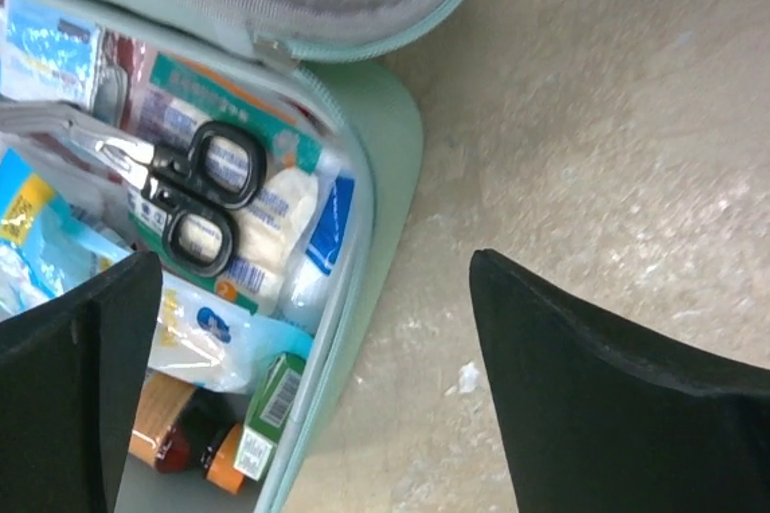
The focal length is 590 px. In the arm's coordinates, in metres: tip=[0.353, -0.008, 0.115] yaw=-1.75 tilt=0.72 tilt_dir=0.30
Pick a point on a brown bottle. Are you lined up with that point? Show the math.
Brown bottle: pixel (186, 426)
Spot straight below the gripper: (345, 233)
Error right in the picture ≈ -0.091 m
Error up in the picture ≈ -0.118 m
Picture right, in the arm's axes = (cos(yaw), sin(yaw)) = (cos(-1.75), sin(-1.75)) = (-0.178, -0.984)
Picture up, in the arm's axes = (-sin(yaw), cos(yaw)) = (0.984, -0.178)
Move = error right * picture right + error up * picture up = -0.091 * (-0.178, -0.984) + (-0.118) * (0.984, -0.178) = (-0.100, 0.111) m
New position = tip + move = (0.353, -0.008) + (-0.100, 0.111) = (0.253, 0.103) m
Distance to move = sqrt((-0.100)^2 + 0.111^2) = 0.149 m
Lined up (within 0.02 m)? 0.149 >= 0.02, so no
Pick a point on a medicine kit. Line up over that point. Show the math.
Medicine kit: pixel (74, 82)
Spot straight below the gripper: (345, 233)
Error right in the picture ≈ -0.132 m
Error up in the picture ≈ 0.038 m
Picture right, in the arm's axes = (cos(yaw), sin(yaw)) = (cos(-1.75), sin(-1.75)) = (-0.178, -0.984)
Picture up, in the arm's axes = (-sin(yaw), cos(yaw)) = (0.984, -0.178)
Move = error right * picture right + error up * picture up = -0.132 * (-0.178, -0.984) + 0.038 * (0.984, -0.178) = (0.061, 0.123) m
New position = tip + move = (0.353, -0.008) + (0.061, 0.123) = (0.414, 0.115) m
Distance to move = sqrt(0.061^2 + 0.123^2) = 0.137 m
Already lined up (within 0.02 m)? 0.137 >= 0.02, so no
